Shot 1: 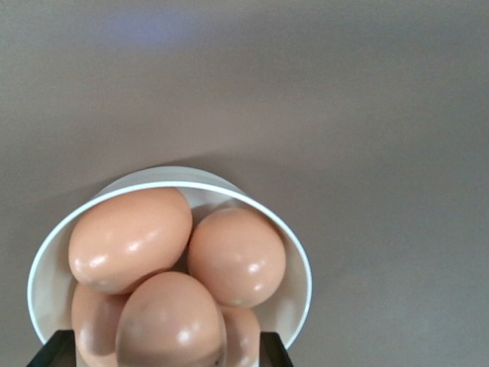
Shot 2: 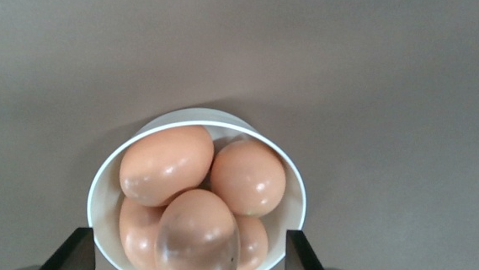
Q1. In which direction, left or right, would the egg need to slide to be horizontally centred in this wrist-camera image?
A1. Right

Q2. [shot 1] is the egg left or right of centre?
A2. Left

